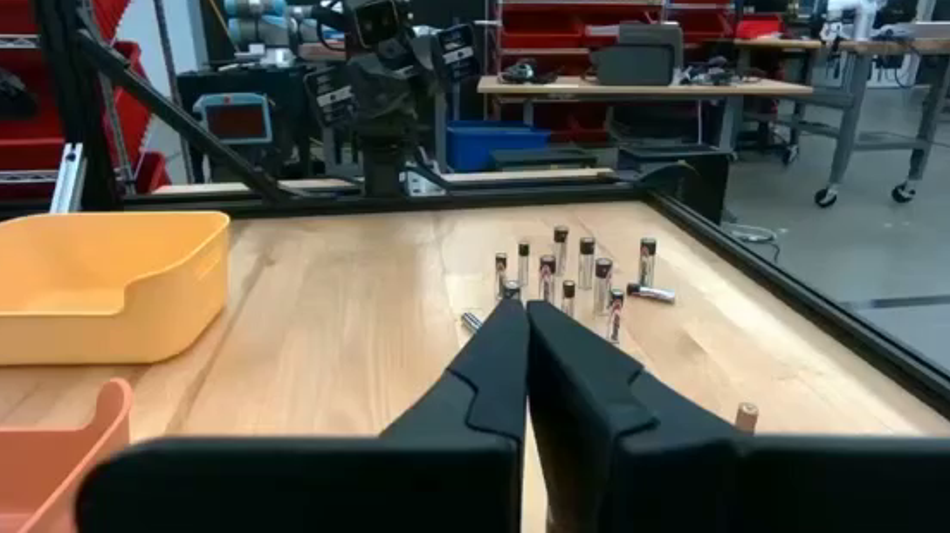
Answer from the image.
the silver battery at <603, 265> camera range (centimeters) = 47
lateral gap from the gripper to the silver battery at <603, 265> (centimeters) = 10 right
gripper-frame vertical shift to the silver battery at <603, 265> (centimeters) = 14 down
